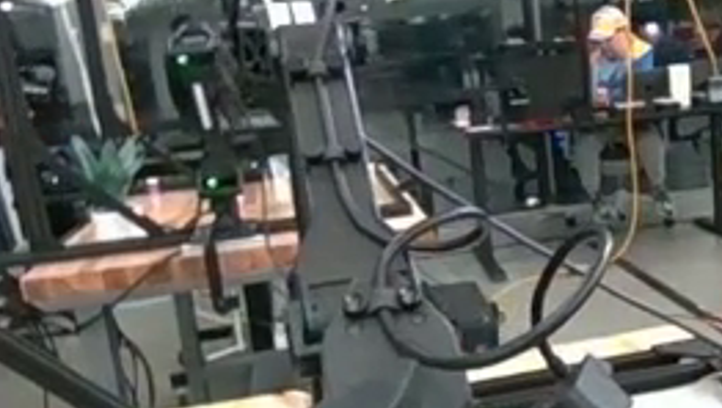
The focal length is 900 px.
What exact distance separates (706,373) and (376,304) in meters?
0.566

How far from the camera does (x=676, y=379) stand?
83.2cm

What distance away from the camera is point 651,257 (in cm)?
421.7

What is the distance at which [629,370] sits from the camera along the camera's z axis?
0.868 metres

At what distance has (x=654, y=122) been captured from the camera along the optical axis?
403.6 centimetres

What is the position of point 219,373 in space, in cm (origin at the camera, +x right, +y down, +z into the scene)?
(-37.3, 47.3, 260.5)

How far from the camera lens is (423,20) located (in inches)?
184.01

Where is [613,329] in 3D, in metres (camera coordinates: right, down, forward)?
(0.931, 0.461, 3.184)

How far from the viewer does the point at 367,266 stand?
0.462 metres

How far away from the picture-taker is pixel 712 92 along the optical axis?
418.7cm

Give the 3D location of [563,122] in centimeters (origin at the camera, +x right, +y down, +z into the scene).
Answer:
(89.4, -35.9, 386.0)

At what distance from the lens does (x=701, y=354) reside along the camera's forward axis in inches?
33.64

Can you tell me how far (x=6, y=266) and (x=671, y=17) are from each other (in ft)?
12.362

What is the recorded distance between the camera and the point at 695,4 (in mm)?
4604
